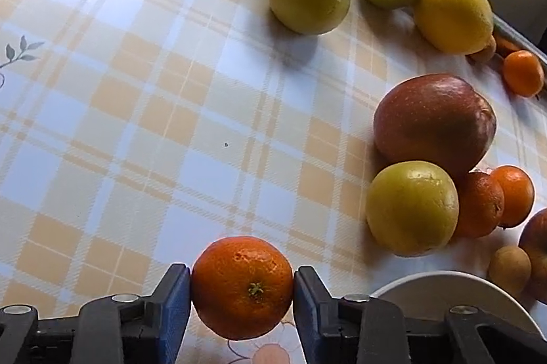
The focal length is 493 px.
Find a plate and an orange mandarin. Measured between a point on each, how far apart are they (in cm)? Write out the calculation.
Plate: at (438, 291), depth ≈ 21.7 cm
Orange mandarin: at (239, 275), depth ≈ 13.9 cm
Gap across the image ≈ 10.0 cm
Depth gap = 21.7 − 13.9 = 7.8 cm
Distance = √(gap across the image² + depth gap²) = √(10.0² + 7.8²) = 12.7 cm
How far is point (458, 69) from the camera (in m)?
0.352
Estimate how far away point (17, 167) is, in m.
0.187
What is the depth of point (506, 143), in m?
0.337
